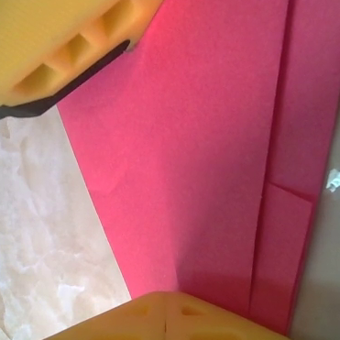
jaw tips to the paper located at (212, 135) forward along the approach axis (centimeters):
0.7
